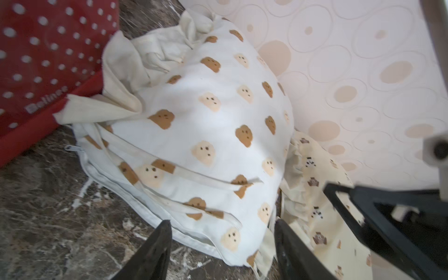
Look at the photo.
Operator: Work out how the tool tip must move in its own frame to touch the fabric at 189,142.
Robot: Left 0.051 m, down 0.023 m, forward 0.148 m
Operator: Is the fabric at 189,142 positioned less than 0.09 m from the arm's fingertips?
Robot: No
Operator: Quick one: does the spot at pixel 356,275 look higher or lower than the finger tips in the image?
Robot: Lower
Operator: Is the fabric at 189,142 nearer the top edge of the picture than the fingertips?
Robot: Yes
